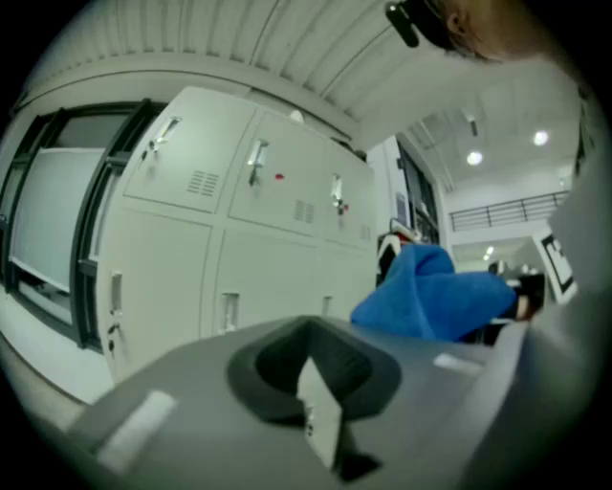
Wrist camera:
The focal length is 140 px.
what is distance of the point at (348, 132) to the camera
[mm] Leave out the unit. 1307
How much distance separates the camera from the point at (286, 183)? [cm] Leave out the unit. 42.3
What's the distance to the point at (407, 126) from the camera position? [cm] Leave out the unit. 104.0
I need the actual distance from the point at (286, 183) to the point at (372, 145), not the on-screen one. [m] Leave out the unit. 1.630
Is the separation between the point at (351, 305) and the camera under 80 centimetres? Yes.
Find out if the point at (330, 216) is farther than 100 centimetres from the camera No.
